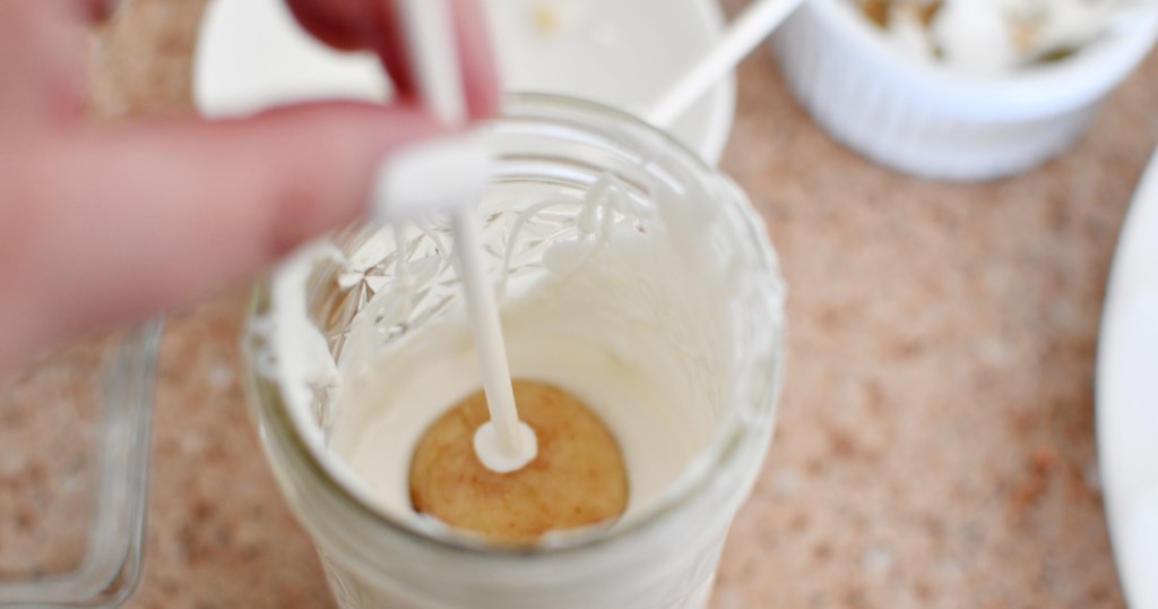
[INFO] 3D dist the jar rim at (593, 539) to the round cake ball at (530, 489) (millimeters): 51
[INFO] grip width for the jar rim at (593, 539) (millimeters): 73
[INFO] the round cake ball at (530, 489) measured width (millimeters): 37
[INFO] the round cake ball at (530, 489) depth value (millimeters): 314
